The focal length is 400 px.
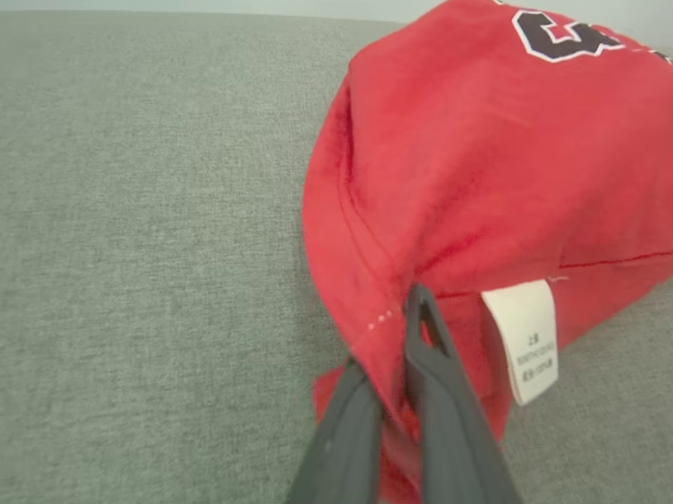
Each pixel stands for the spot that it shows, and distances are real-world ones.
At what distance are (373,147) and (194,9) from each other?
43.5 centimetres

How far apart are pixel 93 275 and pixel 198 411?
2.60 inches

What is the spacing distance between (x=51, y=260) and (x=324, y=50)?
0.703ft

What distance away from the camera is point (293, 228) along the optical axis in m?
0.170

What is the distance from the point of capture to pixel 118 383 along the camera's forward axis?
0.130 meters

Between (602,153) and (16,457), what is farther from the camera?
(602,153)

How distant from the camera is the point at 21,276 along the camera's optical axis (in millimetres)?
153

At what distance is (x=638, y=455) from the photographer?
0.386 feet

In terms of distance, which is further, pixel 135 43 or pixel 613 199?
pixel 135 43

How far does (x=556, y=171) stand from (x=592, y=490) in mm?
115

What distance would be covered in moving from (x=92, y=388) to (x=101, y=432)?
0.014 meters

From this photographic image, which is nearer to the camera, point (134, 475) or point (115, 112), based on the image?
point (134, 475)

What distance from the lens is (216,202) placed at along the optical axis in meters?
0.177

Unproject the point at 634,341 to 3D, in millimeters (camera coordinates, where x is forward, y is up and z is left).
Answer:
(143, -36, -122)

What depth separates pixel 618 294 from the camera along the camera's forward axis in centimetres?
14.7

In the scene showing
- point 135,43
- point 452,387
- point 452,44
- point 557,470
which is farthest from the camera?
point 135,43

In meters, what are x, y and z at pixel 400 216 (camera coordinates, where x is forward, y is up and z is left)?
(0.125, 0.011, -0.020)

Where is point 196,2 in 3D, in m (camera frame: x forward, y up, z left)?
(0.480, 0.274, 0.152)

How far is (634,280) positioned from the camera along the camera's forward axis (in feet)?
0.494

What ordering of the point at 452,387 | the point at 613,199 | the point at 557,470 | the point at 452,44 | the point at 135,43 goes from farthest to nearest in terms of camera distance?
the point at 135,43 → the point at 452,44 → the point at 613,199 → the point at 557,470 → the point at 452,387

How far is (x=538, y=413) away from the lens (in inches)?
4.93

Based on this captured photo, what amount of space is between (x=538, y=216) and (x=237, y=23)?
0.283 meters

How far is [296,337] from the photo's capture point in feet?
0.458
